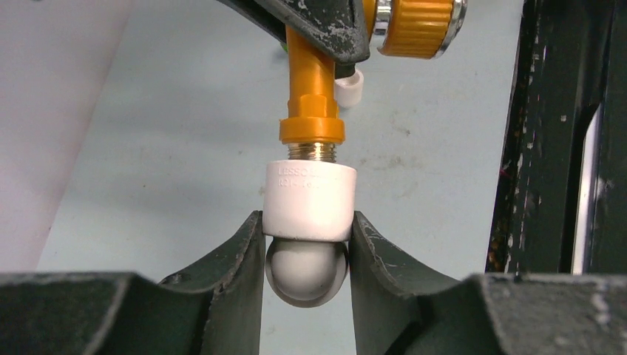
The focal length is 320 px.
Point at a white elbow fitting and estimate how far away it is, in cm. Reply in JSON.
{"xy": [310, 186], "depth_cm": 11.4}
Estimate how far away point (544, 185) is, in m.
0.29
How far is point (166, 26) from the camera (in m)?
0.60
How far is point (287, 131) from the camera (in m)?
0.12
